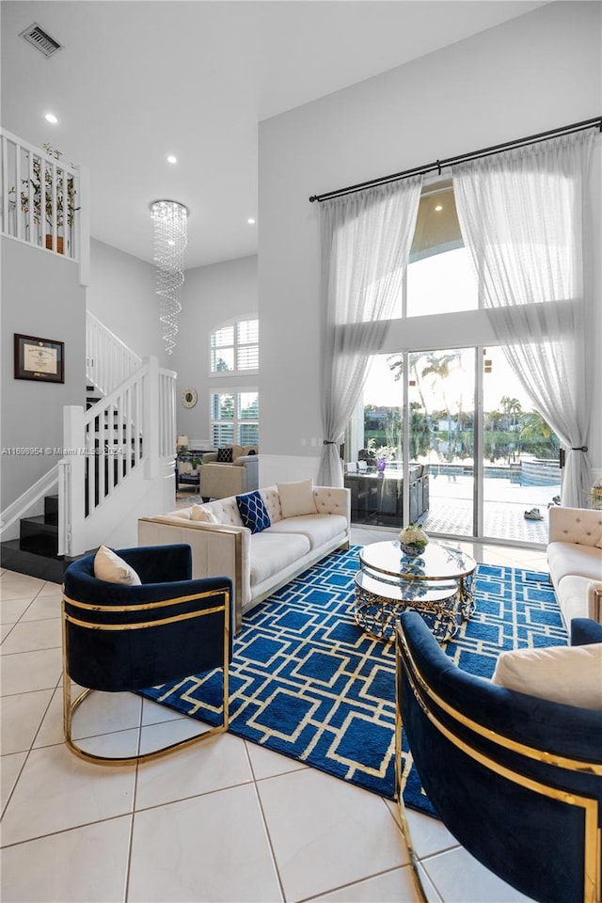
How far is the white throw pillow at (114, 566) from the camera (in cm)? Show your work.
Endpoints: (97, 550), (140, 585)
Actual size ≈ 24.9 cm
Size in pixels = √((140 − 97)² + (585 − 550)²) = 55 px
Focal length ≈ 440 px
Distance = focal length × actual size / size in pixels = 440 × 24.9 / 55 = 199.2 cm
